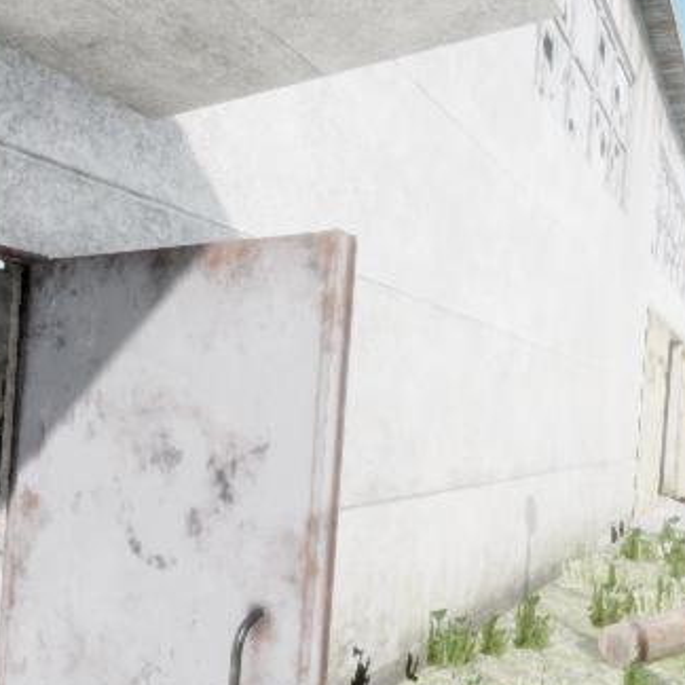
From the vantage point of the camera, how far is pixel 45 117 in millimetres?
2228

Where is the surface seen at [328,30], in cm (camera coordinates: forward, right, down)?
(195, -4, -84)

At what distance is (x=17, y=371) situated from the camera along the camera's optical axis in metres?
2.21

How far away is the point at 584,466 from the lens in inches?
348

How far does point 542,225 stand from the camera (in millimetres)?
6911

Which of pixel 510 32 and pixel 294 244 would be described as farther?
pixel 510 32

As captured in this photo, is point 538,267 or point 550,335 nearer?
point 538,267

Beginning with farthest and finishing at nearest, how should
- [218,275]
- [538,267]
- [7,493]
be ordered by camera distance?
[538,267] > [7,493] > [218,275]

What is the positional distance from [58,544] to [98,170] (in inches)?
50.6

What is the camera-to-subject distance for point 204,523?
1.66 metres

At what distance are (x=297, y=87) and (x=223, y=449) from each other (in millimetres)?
2298

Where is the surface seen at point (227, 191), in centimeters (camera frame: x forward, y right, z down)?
(297, -51, -64)

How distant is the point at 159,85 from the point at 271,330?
118 centimetres

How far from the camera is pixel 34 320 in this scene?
2119 millimetres

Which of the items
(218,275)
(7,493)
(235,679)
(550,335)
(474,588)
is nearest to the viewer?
(235,679)

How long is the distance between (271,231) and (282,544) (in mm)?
1981

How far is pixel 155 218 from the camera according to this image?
2621 millimetres

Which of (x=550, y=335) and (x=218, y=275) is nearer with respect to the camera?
(x=218, y=275)

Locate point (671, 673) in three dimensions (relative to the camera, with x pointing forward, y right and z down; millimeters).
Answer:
(5076, 2503, 2549)

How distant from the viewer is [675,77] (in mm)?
12626

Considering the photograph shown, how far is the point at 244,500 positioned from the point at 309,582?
0.26m

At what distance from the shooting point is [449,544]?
202 inches

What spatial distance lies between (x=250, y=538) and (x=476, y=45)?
4765 millimetres
